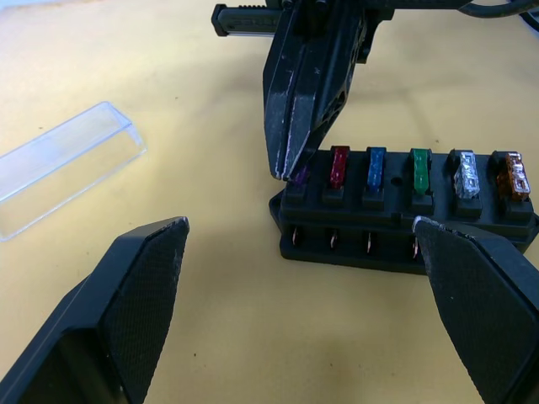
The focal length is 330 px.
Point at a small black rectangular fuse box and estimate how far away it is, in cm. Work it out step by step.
Pixel: (362, 231)
Edges: (402, 271), (406, 153)
Span in pixels = sqrt((406 - 402)^2 + (271 - 153)^2) = 118 px
Actual span ≈ 4.9 cm
Depth = focal length * actual span / span in pixels = 330 * 4.9 / 118 = 13.7 cm
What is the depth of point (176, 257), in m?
0.09
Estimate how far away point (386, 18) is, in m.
0.13
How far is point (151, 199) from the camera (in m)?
0.18
